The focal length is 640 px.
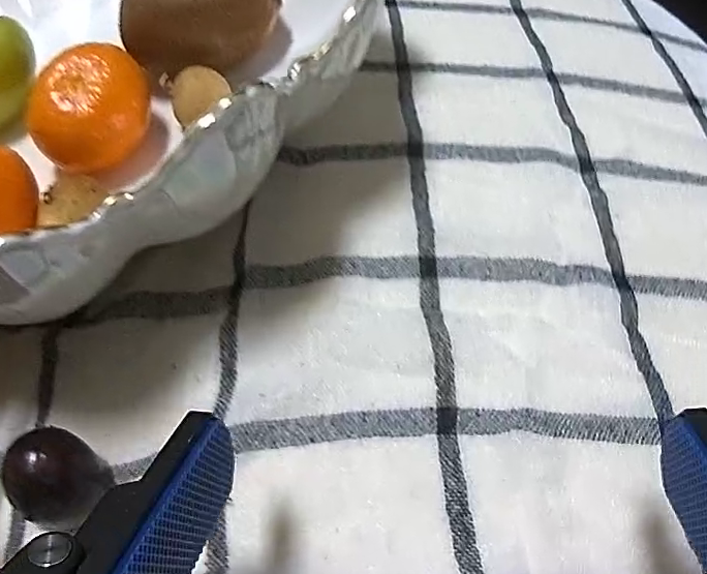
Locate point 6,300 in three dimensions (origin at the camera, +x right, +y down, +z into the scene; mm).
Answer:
(-85, 4, 138)

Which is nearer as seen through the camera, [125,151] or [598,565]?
[598,565]

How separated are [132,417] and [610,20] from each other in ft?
0.882

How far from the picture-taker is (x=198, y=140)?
0.132 m

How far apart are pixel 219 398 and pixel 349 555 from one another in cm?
5.6

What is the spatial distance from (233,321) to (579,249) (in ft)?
0.361

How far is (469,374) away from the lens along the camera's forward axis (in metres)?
0.172

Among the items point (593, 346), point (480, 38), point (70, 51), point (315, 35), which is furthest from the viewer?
point (480, 38)

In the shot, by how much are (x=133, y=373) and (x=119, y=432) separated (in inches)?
0.74

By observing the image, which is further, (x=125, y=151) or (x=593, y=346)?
(x=125, y=151)

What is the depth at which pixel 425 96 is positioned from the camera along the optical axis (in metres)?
0.242

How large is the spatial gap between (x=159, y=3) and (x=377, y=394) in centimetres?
15.8

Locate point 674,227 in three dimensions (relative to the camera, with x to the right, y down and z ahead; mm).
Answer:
(108, -20, 196)

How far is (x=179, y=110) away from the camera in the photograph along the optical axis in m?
0.214

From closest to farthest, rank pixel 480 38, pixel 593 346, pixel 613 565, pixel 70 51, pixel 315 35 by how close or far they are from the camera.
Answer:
pixel 613 565 < pixel 593 346 < pixel 70 51 < pixel 315 35 < pixel 480 38

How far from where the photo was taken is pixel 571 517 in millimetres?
145

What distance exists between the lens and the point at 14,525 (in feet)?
0.501

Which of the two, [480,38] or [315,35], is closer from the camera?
[315,35]

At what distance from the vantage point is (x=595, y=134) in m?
0.224

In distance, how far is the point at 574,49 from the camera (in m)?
0.258

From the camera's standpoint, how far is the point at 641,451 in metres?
0.153

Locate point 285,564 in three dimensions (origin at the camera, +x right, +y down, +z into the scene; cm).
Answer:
(-1.8, 6.7, 14.5)

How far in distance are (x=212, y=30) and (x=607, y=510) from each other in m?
0.202
